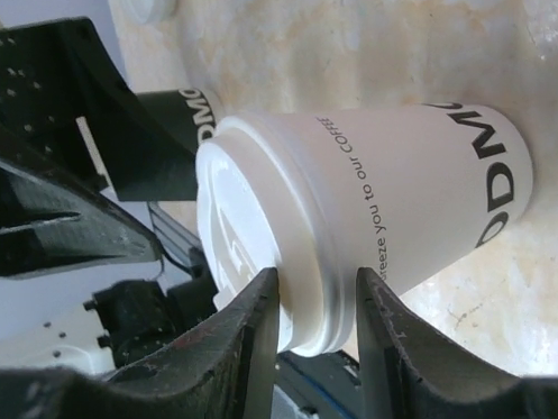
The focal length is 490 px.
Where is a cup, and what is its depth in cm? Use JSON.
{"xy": [378, 189], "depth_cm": 15.3}
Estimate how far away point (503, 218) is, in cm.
20.0
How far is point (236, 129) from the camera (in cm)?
15.9
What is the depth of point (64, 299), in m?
0.791
